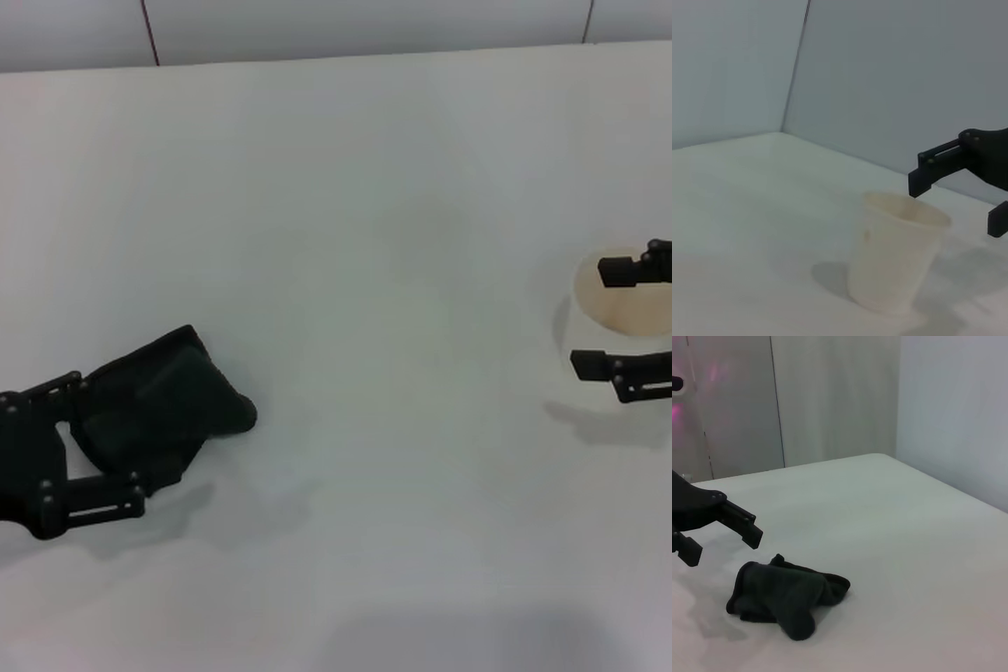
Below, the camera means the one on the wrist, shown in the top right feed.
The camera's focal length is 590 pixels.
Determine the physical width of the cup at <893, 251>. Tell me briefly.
It's about 5.7 centimetres across.

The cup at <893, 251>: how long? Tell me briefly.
Roughly 9.6 centimetres at its longest.

